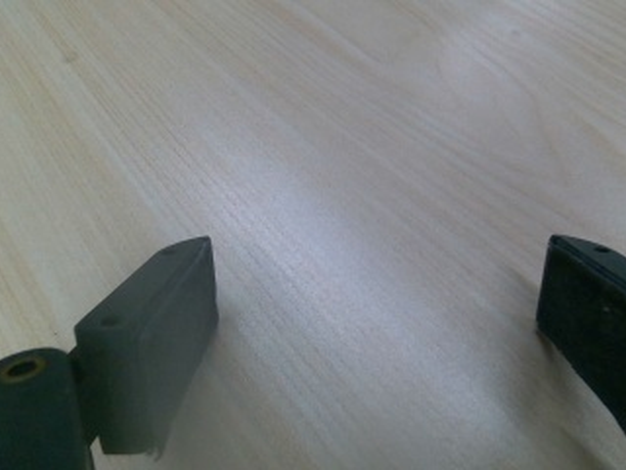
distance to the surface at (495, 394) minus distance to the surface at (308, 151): -36 mm
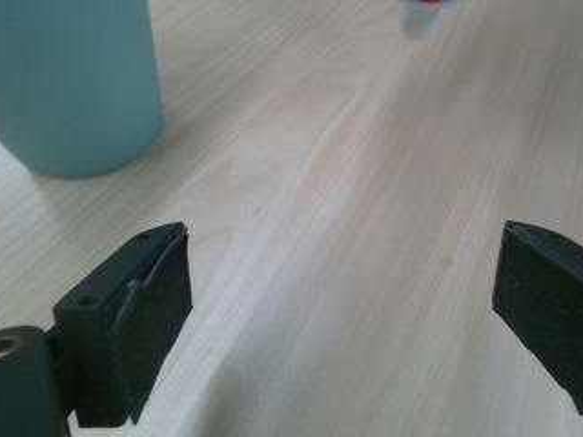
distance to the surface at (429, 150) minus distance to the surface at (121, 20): 67 mm
